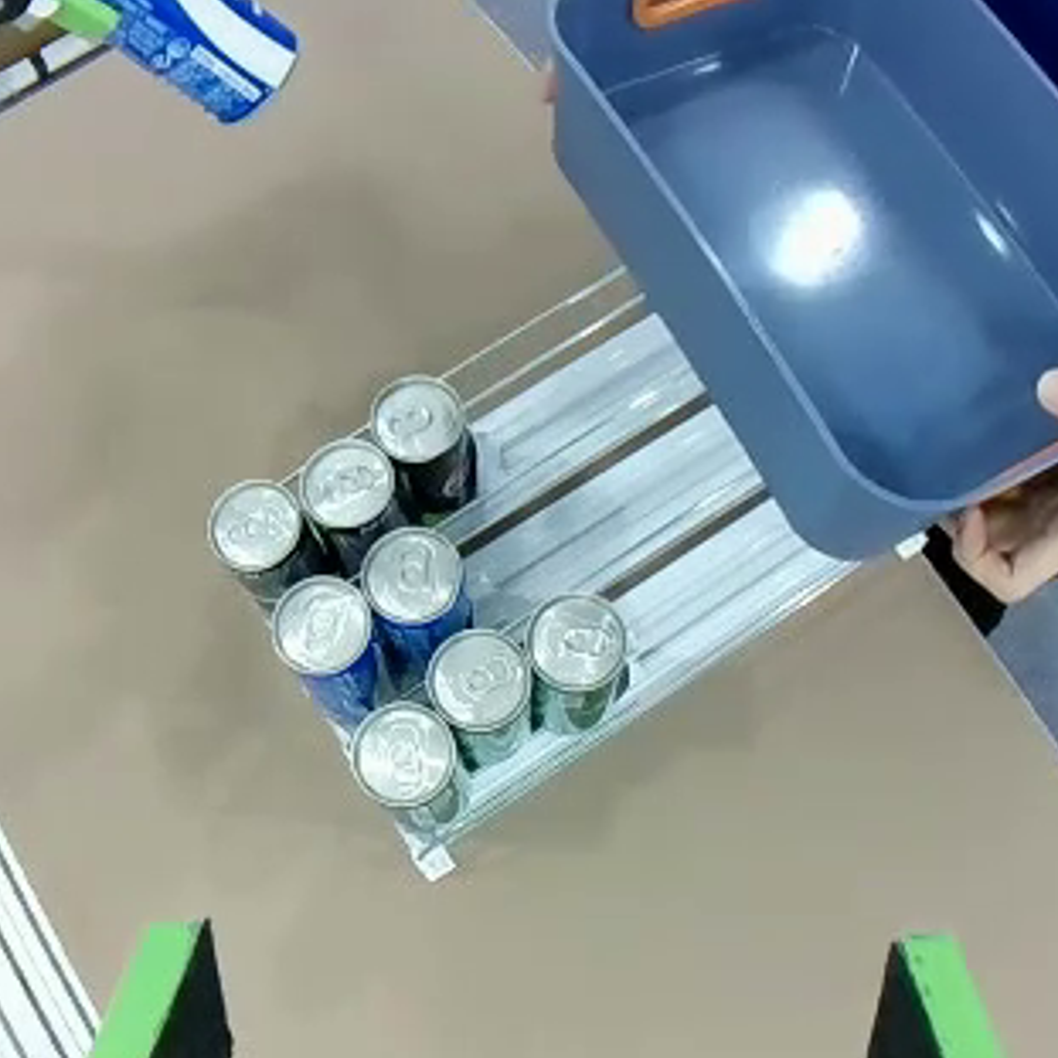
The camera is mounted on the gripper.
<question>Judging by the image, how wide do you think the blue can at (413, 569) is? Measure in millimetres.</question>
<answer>Just about 45 mm.</answer>
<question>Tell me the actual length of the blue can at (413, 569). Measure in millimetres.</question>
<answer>Roughly 63 mm.</answer>
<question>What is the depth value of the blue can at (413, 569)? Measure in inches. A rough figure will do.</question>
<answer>Depth: 24 in.</answer>
